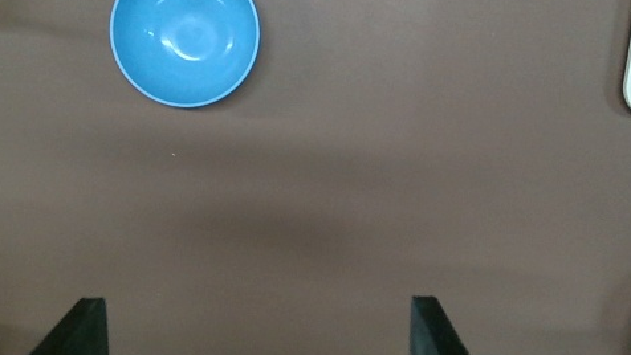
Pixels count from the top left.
(1) Along the tool's pointing axis, how far past the tip is the blue bowl near (x=183, y=31)? A rough figure will do. Tell me briefly.
Solution: Roughly 34 cm.
(2) Determine the lateral and vertical displacement of the end effector required to align it with the blue bowl near (x=183, y=31) in the end effector's frame. A rough figure will do. Tell me briefly.
Solution: 10 cm to the left and 11 cm up, roughly.
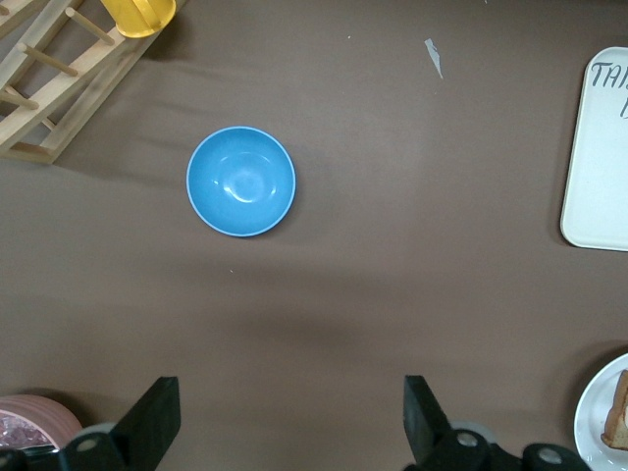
(3) Along the tool's pointing axis, how far past the tip is the blue bowl near (x=240, y=182)? A rough figure will do. Tell me briefly.
Solution: Roughly 35 cm.
(4) Determine the lateral and vertical displacement of the end effector required to align it with the blue bowl near (x=240, y=182) in the end effector's frame. A rough figure will do. Tell me briefly.
Solution: 9 cm to the left and 11 cm up, roughly.
